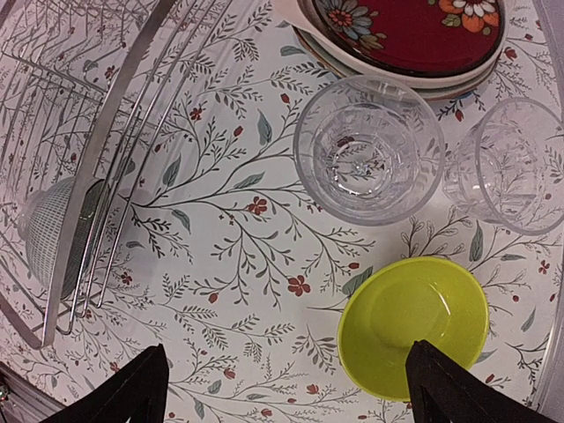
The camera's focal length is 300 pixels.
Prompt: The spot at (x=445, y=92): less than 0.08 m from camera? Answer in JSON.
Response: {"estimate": false}

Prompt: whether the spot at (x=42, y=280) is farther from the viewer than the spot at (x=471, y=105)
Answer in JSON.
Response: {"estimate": false}

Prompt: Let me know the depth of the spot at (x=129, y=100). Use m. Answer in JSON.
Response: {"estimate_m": 0.280}

